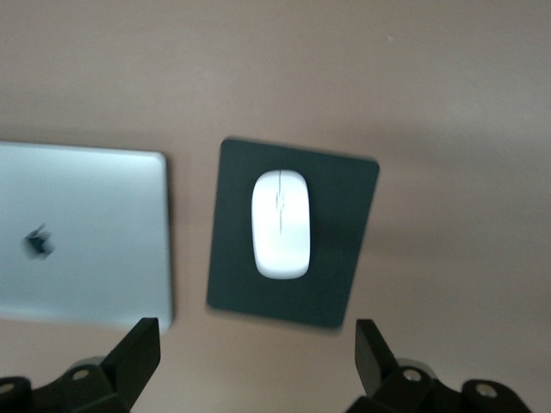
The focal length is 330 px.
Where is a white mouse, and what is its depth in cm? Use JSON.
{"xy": [280, 208], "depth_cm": 32.7}
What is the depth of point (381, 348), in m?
0.12
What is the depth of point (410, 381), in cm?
10.2
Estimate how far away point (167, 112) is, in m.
0.34
